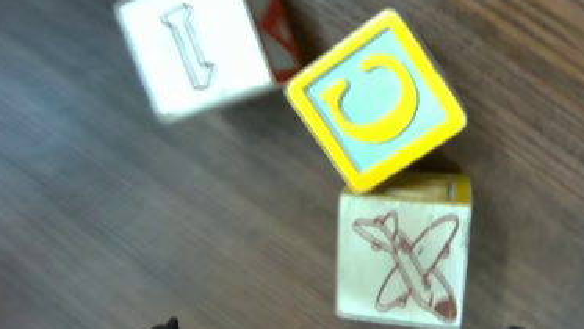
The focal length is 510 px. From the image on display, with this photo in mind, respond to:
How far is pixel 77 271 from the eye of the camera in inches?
7.07

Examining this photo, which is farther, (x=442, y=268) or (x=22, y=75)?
(x=22, y=75)

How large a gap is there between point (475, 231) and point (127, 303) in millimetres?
116

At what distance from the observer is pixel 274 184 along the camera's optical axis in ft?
0.49

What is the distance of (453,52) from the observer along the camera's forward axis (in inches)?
4.99

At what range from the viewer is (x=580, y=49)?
118mm

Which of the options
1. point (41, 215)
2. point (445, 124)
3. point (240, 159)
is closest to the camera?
point (445, 124)

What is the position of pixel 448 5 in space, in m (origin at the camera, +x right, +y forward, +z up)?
(0.040, 0.125, 0.040)

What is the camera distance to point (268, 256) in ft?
0.51

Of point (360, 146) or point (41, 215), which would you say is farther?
point (41, 215)

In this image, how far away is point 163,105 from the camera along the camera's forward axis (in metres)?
0.12

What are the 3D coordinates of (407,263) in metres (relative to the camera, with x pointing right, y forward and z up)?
(0.026, 0.112, -0.022)

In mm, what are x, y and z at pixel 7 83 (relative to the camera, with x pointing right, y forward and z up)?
(-90, 170, 26)

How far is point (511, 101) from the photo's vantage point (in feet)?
0.41

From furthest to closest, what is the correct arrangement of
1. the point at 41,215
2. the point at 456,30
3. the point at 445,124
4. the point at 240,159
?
the point at 41,215 → the point at 240,159 → the point at 456,30 → the point at 445,124

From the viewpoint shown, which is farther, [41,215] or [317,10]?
[41,215]

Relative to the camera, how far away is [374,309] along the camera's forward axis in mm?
116

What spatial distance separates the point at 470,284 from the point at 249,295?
68 millimetres

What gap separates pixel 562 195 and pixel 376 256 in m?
0.06

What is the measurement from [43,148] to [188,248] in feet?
0.19

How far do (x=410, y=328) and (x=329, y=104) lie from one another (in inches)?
3.05

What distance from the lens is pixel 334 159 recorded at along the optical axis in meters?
0.11
